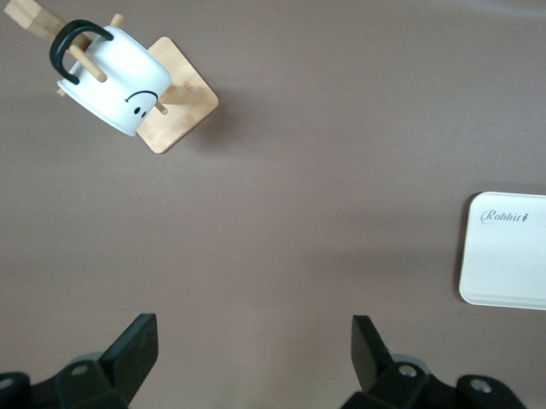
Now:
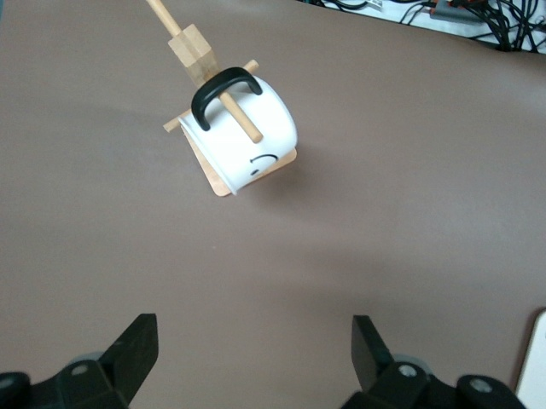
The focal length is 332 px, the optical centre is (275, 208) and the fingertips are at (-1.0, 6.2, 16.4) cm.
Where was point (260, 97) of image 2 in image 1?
[114, 42]
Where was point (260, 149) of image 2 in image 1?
[126, 88]
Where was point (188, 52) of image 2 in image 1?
[23, 15]
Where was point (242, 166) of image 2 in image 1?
[120, 107]
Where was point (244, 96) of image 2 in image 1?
[101, 45]
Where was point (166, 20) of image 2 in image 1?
out of view
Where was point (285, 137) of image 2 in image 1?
[151, 75]
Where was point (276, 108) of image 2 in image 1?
[132, 49]
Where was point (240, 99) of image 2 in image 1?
[99, 48]
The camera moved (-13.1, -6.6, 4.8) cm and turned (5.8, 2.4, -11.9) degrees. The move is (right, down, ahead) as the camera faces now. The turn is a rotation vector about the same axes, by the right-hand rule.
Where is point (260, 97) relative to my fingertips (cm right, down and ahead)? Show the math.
Same point in image 1: (114, 42)
Lens distortion: small
With the camera's turn undone = (114, 42) rotated by (-5.8, -2.4, 11.9) degrees = (138, 50)
Disparity in x = 138 - 260 = -122 px
Pixels from centre = 138 - 275 = -137 px
Depth = (focal length × move right - pixels from centre × move ahead) / disparity = (332 × (-13.1) - (-137) × 4.8) / (-122) = (-4349.2 - (-657.6)) / (-122) = -3691.6 / (-122) = 30.3 cm
Right of the camera = (x - centre x) × depth / focal length = (260 - 275) × 30.3 / 332 = -1.4 cm
Down from the camera = (y - centre y) × depth / focal length = (97 - 208) × 30.3 / 332 = -10.1 cm
Offset = (right, down, depth) - fingertips = (-1.4, -10.1, 30.3) - (-1.0, 6.2, 16.4) = (-0.4, -16.3, 13.9) cm
Would the fingertips close on that exact spot? no
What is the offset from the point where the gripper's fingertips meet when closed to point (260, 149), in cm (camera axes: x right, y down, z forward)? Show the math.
Same point in image 1: (126, 88)
Lens distortion: small
With the camera's turn undone = (126, 88) rotated by (-5.8, -2.4, 11.9) degrees = (139, 94)
Disparity in x = 139 - 260 = -121 px
Pixels from centre = 139 - 275 = -136 px
Depth = (focal length × move right - pixels from centre × move ahead) / disparity = (332 × (-13.1) - (-136) × 4.8) / (-121) = (-4349.2 - (-652.8)) / (-121) = -3696.4 / (-121) = 30.5 cm
Right of the camera = (x - centre x) × depth / focal length = (260 - 275) × 30.5 / 332 = -1.4 cm
Down from the camera = (y - centre y) × depth / focal length = (149 - 208) × 30.5 / 332 = -5.4 cm
Offset = (right, down, depth) - fingertips = (-1.4, -5.4, 30.5) - (-1.0, 6.2, 16.4) = (-0.4, -11.6, 14.1) cm
Would the fingertips close on that exact spot? no
